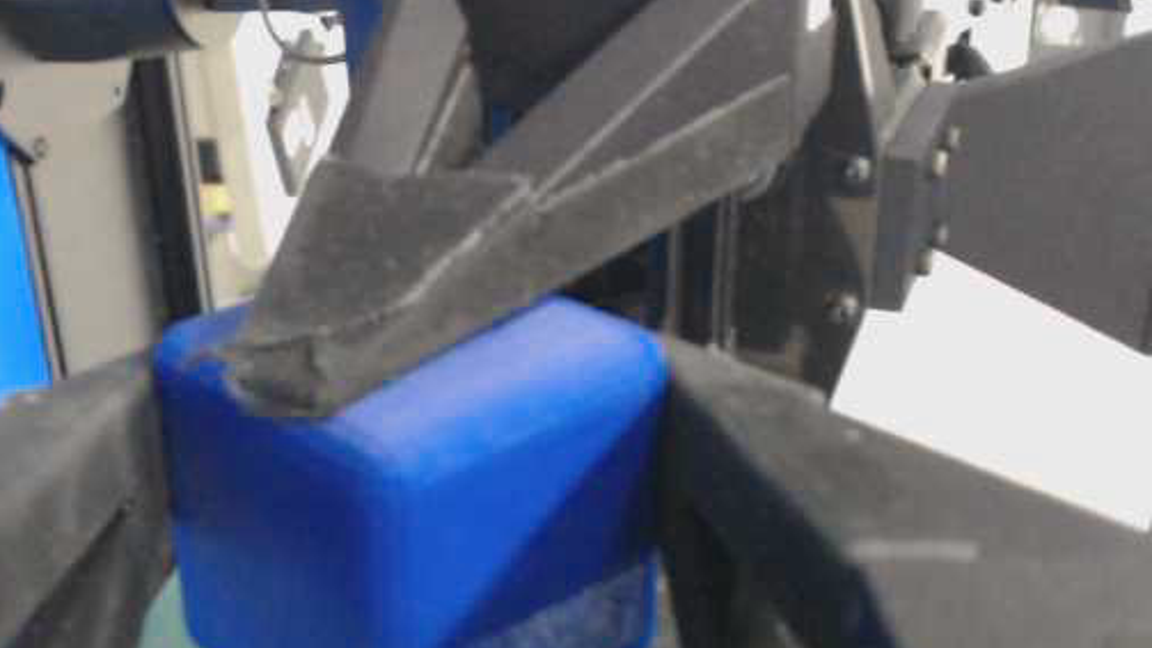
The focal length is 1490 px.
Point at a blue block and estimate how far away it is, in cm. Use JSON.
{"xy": [422, 569], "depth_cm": 12.9}
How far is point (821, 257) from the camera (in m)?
0.223
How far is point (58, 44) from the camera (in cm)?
57.4
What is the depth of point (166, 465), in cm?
15.4
